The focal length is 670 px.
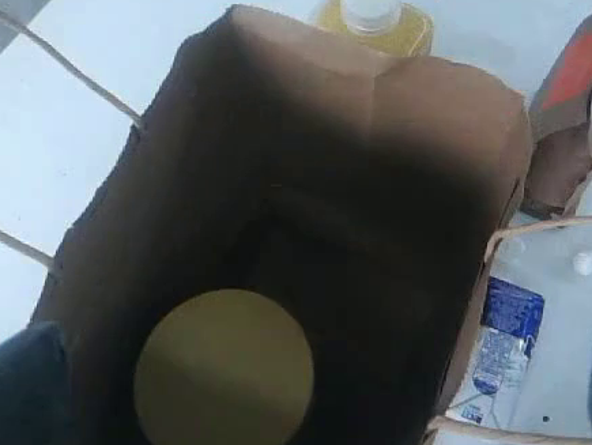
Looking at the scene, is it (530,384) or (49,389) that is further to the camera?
(530,384)

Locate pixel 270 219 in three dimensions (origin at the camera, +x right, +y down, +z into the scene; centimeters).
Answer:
(-1.9, -0.2, 49.6)

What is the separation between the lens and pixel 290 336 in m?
0.351

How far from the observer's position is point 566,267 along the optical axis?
1.722 ft

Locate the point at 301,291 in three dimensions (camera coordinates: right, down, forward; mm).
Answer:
(4, 51, 498)

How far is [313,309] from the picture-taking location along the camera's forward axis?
1.619 ft

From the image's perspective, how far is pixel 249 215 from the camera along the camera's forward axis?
47.5cm

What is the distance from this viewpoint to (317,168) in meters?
0.415

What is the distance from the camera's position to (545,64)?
0.591m

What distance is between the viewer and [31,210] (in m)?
0.579

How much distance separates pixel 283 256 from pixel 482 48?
0.278 meters

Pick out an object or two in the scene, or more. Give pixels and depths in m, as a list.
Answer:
- jar (225, 381): 0.346 m

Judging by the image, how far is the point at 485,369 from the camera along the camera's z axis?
0.451 m

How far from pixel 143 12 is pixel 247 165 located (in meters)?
0.304

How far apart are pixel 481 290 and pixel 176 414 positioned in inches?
6.51

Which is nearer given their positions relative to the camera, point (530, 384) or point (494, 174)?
point (494, 174)

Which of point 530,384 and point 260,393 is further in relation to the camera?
point 530,384

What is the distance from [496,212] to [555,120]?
0.443 ft
